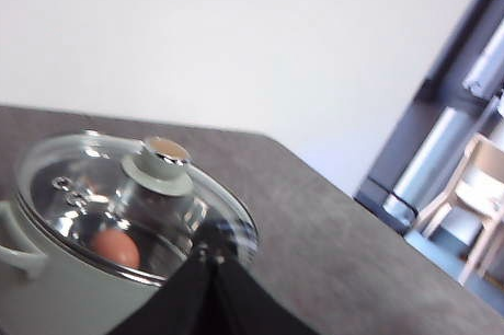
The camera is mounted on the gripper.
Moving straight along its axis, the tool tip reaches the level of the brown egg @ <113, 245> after 299 mm.
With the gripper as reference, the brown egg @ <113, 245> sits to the left.
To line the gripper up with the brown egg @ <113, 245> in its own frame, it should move 93 mm to the left and 170 mm down.
